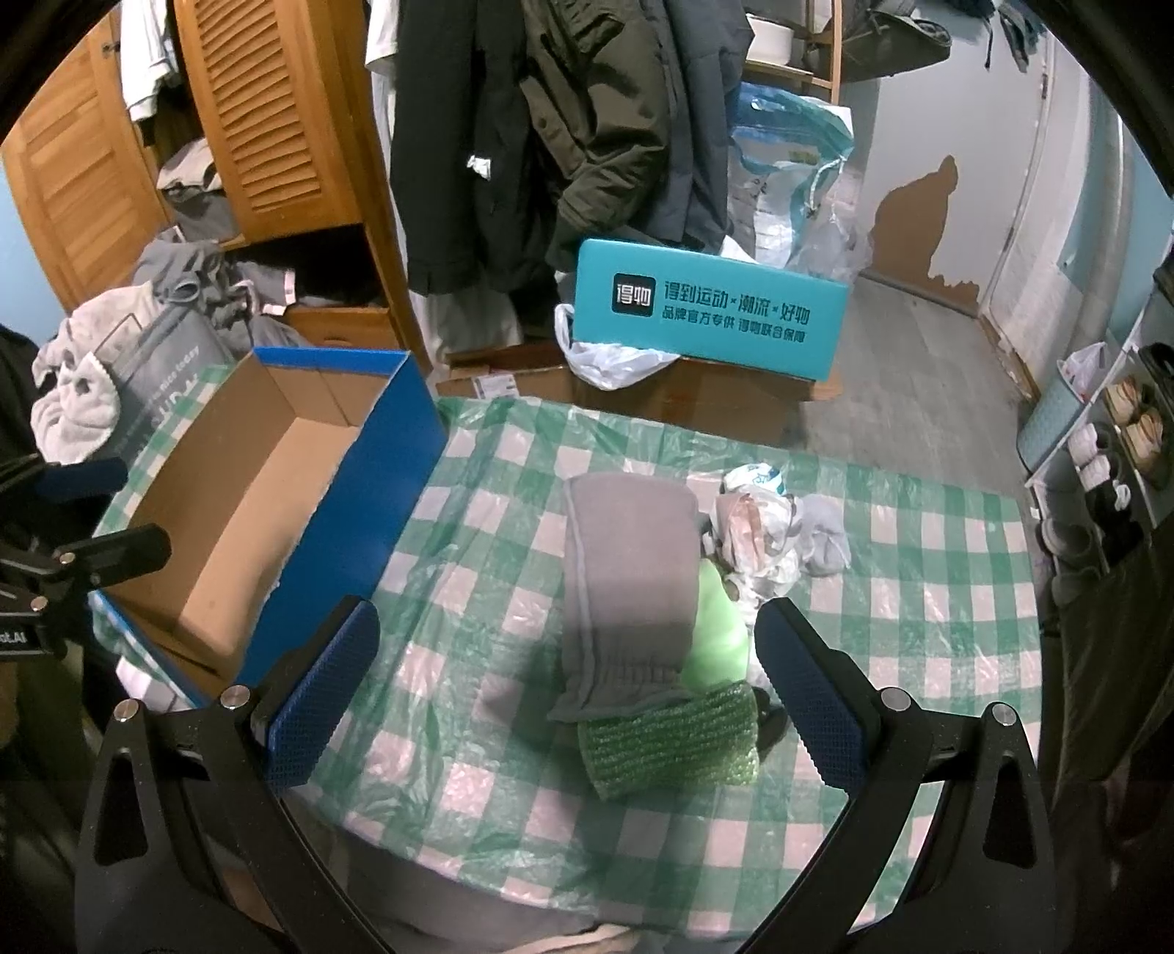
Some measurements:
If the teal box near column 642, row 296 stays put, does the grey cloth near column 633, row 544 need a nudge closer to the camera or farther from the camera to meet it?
Farther
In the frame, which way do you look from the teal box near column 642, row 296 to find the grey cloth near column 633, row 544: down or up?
Down
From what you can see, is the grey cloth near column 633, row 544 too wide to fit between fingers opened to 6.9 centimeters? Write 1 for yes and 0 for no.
1
